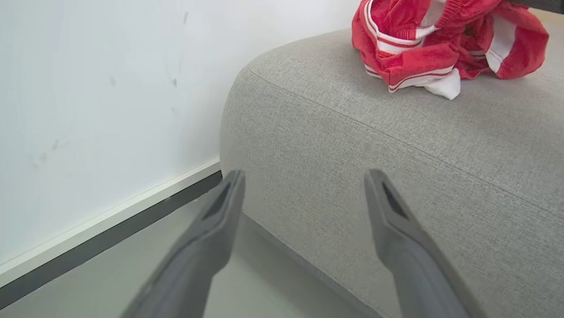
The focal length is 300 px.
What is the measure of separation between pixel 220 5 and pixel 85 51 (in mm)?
213

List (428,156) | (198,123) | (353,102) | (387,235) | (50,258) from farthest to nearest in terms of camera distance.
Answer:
1. (198,123)
2. (50,258)
3. (353,102)
4. (428,156)
5. (387,235)

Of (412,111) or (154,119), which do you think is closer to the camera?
(412,111)

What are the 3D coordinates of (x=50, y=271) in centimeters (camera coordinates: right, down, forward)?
(-35.3, 17.2, 45.8)

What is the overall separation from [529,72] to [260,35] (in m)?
0.438

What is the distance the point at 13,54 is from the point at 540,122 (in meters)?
0.561

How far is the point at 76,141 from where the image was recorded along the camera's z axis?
41.6cm

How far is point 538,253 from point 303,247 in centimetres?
25.9

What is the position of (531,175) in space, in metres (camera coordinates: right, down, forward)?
(0.221, 0.014, 0.242)

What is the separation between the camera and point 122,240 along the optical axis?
535 mm

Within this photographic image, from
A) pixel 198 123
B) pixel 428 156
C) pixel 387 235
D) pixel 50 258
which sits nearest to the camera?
pixel 387 235

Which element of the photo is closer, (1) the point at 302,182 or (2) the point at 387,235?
(2) the point at 387,235

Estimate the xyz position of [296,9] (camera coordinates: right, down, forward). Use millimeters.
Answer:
(32, -308, 618)

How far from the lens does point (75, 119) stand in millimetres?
403

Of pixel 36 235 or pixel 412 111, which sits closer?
pixel 412 111

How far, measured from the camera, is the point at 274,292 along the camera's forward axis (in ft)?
1.587

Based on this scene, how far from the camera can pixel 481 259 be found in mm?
249

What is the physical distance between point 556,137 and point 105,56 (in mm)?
527

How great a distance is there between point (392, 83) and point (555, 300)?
0.800 feet

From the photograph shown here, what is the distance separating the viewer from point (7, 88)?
0.337 m

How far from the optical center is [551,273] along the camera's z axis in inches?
8.67

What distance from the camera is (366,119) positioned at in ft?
1.019

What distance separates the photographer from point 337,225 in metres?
0.343
